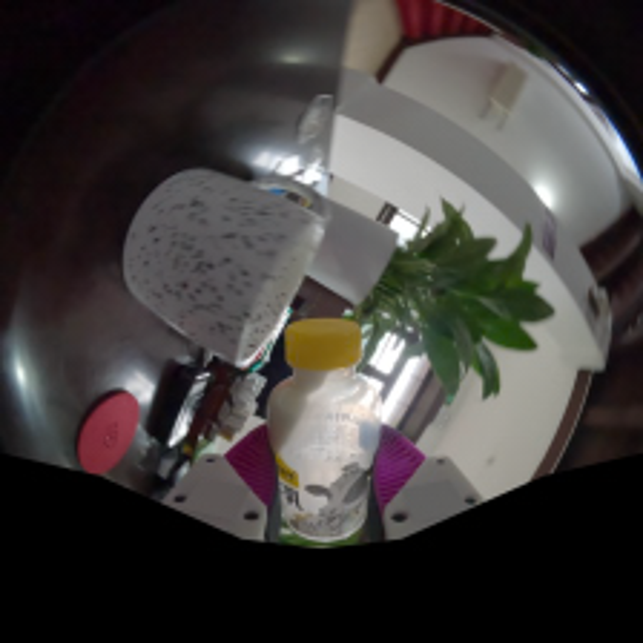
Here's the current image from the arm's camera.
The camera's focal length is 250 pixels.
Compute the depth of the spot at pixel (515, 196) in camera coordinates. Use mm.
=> The spot at pixel (515, 196) sits about 802 mm away.
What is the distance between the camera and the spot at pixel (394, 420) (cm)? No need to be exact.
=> I'd estimate 357 cm.
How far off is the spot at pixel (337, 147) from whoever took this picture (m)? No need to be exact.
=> 1.00 m or so.
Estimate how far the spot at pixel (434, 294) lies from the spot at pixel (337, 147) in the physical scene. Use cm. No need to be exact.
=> Roughly 101 cm.
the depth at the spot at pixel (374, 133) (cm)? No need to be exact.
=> It's 82 cm away.
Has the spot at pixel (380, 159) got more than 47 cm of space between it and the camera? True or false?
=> true
